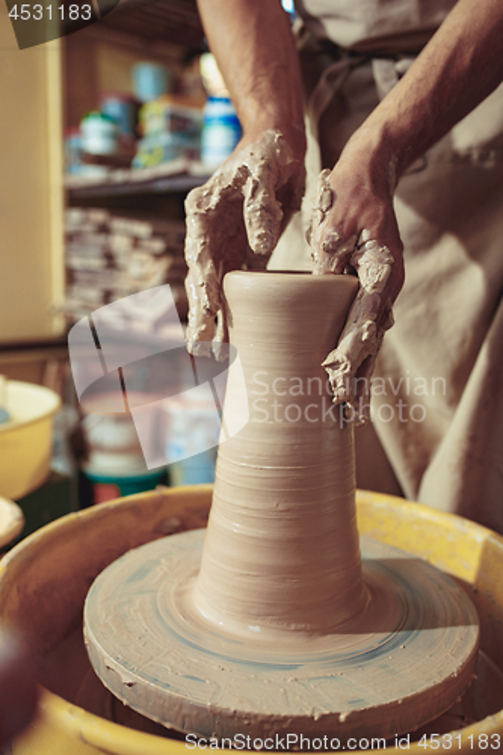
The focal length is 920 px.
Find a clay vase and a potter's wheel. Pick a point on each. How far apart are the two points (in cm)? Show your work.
Clay vase: at (284, 465), depth ≈ 70.9 cm
Potter's wheel: at (293, 675), depth ≈ 66.0 cm
Offset across the image ≈ 14.7 cm
Depth offset = 70.9 - 66.0 = 4.9 cm
Total distance = √(offset across the image² + depth offset²) = √(14.7² + 4.9²) = 15.5 cm
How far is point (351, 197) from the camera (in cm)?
71.2
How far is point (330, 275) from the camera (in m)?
0.70
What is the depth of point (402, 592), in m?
0.78
